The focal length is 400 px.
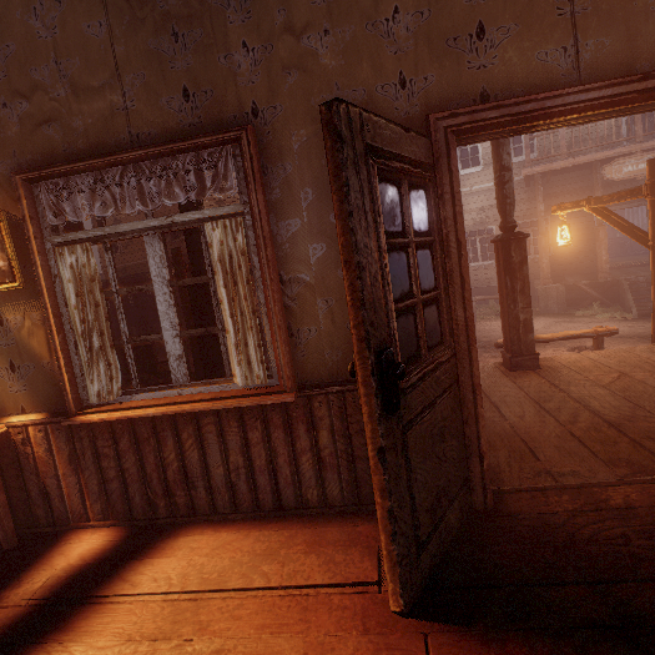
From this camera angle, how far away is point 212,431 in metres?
2.67

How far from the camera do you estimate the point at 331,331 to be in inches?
98.5

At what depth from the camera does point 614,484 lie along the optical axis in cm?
248

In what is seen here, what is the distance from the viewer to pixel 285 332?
247cm

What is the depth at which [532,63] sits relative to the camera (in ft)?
6.96

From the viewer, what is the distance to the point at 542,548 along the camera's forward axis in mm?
2069

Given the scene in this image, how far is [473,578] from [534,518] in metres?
0.60

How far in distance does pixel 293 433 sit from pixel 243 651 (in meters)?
1.11

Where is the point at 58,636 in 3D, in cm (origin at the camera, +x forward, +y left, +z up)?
(201, 132, -151)

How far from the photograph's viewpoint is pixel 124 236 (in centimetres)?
258

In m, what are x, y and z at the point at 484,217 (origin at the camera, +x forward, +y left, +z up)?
(16.42, -6.55, 4.58)

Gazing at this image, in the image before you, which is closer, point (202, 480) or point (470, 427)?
point (470, 427)

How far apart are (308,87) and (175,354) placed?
1.85 m

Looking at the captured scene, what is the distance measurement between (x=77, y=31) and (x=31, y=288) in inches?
64.3

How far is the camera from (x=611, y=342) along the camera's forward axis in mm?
9007

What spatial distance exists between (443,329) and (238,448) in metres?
1.53

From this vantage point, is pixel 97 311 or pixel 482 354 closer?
pixel 97 311

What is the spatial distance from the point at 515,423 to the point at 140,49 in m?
3.90

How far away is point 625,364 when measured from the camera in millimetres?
4510

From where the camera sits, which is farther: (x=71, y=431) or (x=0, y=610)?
(x=71, y=431)

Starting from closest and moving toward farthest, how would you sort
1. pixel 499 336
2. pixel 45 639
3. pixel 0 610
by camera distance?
1. pixel 45 639
2. pixel 0 610
3. pixel 499 336

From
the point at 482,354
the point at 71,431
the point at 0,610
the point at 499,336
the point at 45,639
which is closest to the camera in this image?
the point at 45,639

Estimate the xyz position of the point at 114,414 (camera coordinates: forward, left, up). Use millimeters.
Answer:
(2635, 1388, -567)
